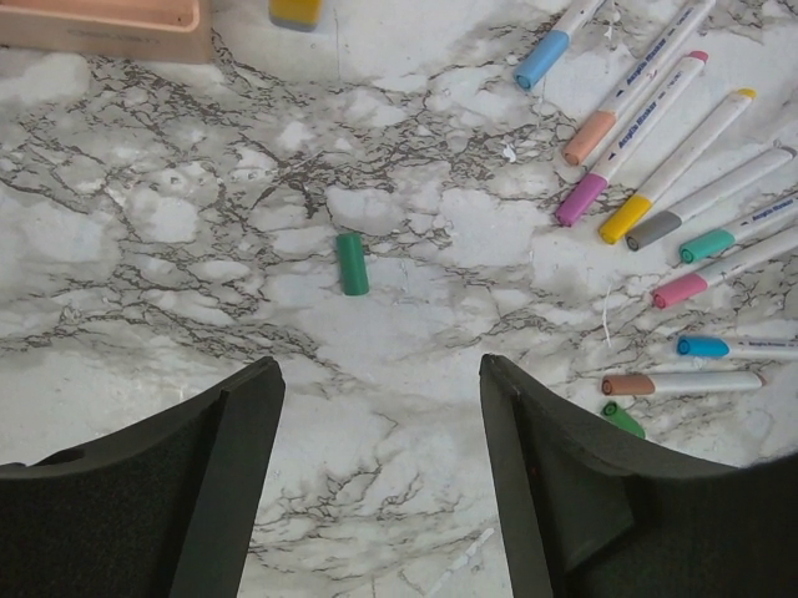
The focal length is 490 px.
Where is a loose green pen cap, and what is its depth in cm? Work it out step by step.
Position in the image: (353, 264)
Opposite edges: (346, 233), (356, 295)
Span in the image = √((356 − 346)² + (295 − 233)²) = 63 px
Real span ≈ 3.1 cm
Distance = focal length × real span ÷ span in the image = 490 × 3.1 ÷ 63 = 24.1 cm
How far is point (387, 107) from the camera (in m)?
0.239
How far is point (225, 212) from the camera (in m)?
0.229
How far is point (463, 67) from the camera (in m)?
0.245
